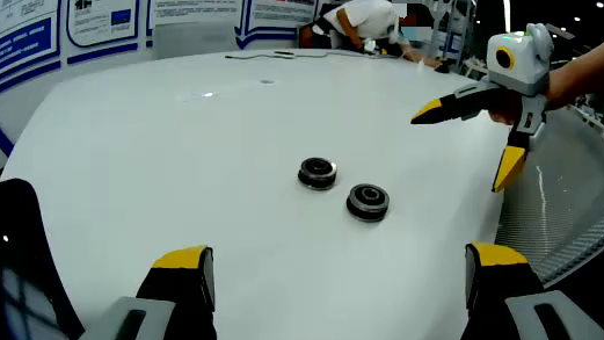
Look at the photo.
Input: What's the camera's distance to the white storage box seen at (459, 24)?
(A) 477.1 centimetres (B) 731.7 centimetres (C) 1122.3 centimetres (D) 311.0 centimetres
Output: (D) 311.0 centimetres
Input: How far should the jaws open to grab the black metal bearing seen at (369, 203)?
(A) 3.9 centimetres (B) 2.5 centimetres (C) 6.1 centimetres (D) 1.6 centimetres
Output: (A) 3.9 centimetres
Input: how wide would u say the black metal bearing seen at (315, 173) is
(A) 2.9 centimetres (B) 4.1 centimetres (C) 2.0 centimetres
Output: (B) 4.1 centimetres
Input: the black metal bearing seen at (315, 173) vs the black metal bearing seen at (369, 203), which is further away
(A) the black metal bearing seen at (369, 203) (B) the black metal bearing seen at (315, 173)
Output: (B) the black metal bearing seen at (315, 173)
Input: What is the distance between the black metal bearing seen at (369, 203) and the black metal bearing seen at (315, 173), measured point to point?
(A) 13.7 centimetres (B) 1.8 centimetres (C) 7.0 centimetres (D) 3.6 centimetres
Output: (C) 7.0 centimetres
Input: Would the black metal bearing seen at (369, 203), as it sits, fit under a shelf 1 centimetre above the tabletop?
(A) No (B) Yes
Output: (A) No
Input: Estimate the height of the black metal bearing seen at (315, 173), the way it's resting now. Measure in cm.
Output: 2.1 centimetres
